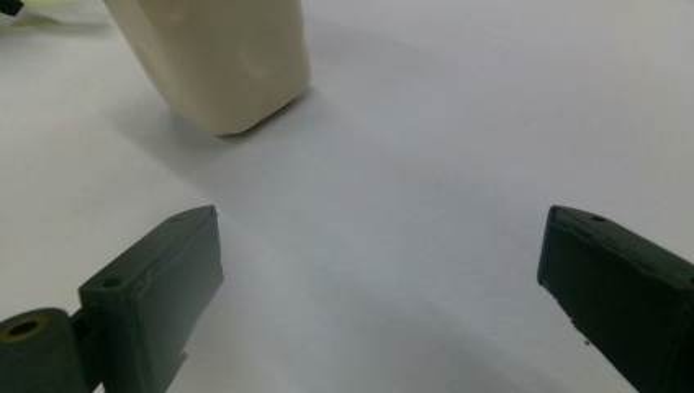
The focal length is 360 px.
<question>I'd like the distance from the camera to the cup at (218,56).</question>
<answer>169 millimetres</answer>
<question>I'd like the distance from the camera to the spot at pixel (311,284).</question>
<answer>148 millimetres</answer>
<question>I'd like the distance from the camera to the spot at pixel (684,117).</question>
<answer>193 millimetres</answer>
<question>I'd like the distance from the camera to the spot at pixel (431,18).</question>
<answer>289 millimetres</answer>
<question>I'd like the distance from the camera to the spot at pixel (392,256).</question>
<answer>153 millimetres</answer>
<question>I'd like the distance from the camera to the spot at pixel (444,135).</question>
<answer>199 millimetres</answer>
